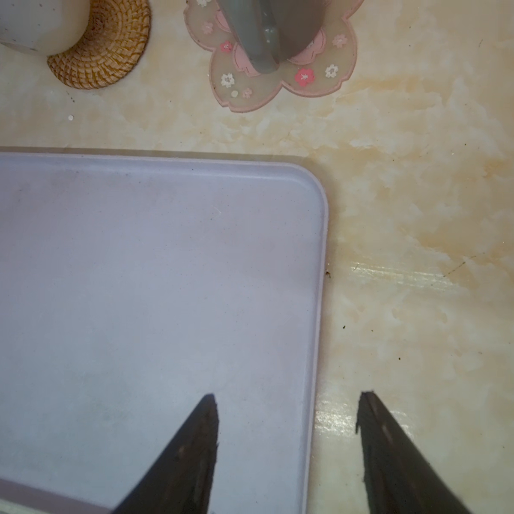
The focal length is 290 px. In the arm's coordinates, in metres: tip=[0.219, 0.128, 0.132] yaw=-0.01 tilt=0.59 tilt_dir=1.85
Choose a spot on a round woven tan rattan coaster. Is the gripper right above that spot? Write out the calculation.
Round woven tan rattan coaster: pixel (102, 58)
Where the gripper would land: (315, 337)
Error right in the image ≈ -0.187 m
Error up in the image ≈ 0.222 m
Image right, in the arm's axes = (cos(yaw), sin(yaw)) = (cos(-0.01), sin(-0.01)) = (1.000, -0.010)
Image up, in the arm's axes = (-sin(yaw), cos(yaw)) = (0.010, 1.000)
Move = error right × image right + error up × image up = -0.187 × (1.000, -0.010) + 0.222 × (0.010, 1.000) = (-0.185, 0.224) m
Goal = tip + move = (0.219, 0.128) + (-0.185, 0.224) = (0.034, 0.352) m
Distance to move = √((-0.185)² + 0.224²) = 0.291 m
Lined up (within 0.02 m)? 0.291 ≥ 0.02, so no
